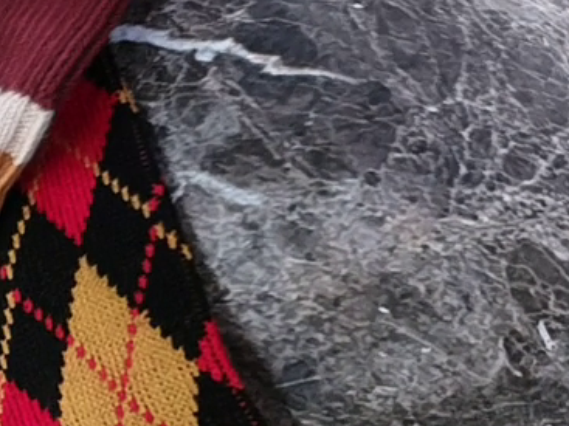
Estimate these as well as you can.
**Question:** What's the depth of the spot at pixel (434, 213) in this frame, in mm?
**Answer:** 108mm

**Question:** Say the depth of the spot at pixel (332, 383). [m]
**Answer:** 0.101m

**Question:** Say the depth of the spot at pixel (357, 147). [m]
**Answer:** 0.114m

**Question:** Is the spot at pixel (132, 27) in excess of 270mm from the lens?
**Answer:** no

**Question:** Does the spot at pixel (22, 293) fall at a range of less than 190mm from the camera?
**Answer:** yes

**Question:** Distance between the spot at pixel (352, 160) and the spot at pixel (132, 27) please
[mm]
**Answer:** 68mm

